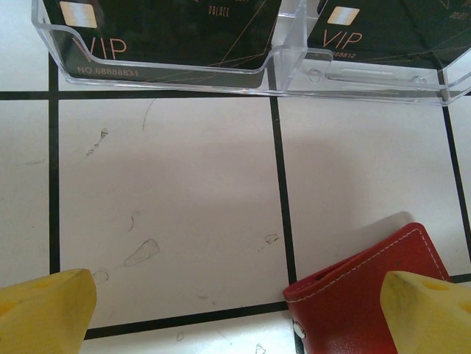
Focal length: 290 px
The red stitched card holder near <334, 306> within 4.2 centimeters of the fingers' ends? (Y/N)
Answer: N
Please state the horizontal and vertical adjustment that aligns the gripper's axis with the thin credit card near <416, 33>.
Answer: Move the gripper 83 millimeters right and 73 millimeters up.
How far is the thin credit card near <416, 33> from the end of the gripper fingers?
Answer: About 138 millimeters straight-line.
